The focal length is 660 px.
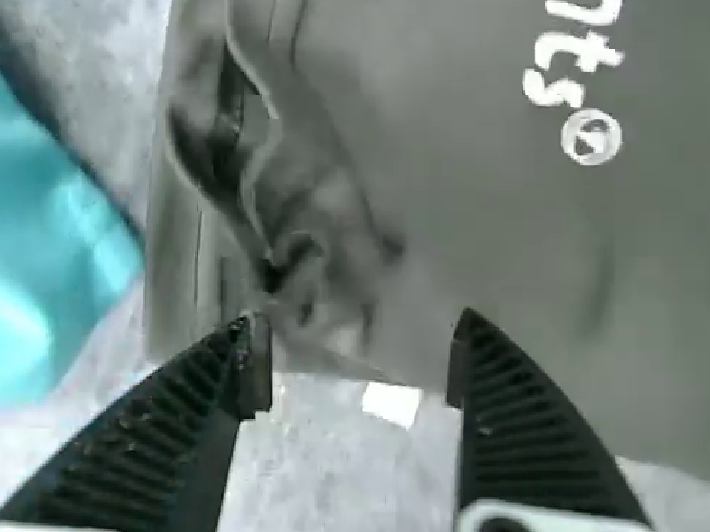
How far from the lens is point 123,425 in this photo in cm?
9.6

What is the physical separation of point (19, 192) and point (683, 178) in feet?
0.501

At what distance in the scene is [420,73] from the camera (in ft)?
0.485

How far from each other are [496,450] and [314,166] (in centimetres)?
8.1

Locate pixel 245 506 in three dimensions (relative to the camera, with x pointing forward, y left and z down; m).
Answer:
(0.206, 0.034, 0.074)

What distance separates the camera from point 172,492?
8.6cm

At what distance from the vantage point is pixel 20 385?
0.459ft

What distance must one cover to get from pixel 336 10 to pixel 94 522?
0.364 ft

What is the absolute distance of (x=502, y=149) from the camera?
0.156 meters

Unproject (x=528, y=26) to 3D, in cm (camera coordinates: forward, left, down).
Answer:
(15.2, -3.9, -5.5)

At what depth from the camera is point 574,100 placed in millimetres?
158

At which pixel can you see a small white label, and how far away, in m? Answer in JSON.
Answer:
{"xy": [394, 405], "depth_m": 0.195}

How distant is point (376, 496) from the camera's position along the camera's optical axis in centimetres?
20.9

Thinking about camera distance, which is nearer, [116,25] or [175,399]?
[175,399]

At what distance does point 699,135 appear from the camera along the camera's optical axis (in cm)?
16.1

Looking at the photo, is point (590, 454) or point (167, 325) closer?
point (590, 454)

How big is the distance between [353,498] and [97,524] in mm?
138
